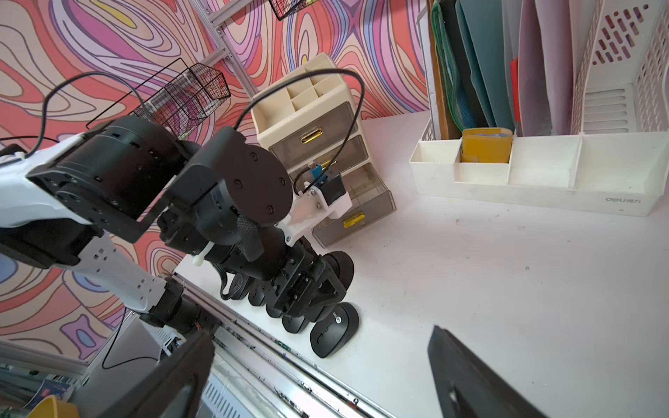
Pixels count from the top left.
Between the surface at (156, 135) and the surface at (310, 406), the one that comes first in depth is the surface at (156, 135).
In camera coordinates, the surface at (163, 233) has a depth of 19.6 cm.
Comparing the surface at (581, 322) and the surface at (573, 119), the smaller distance from the camera belongs to the surface at (581, 322).
In camera coordinates, the surface at (558, 66) has a depth of 36.2 cm.
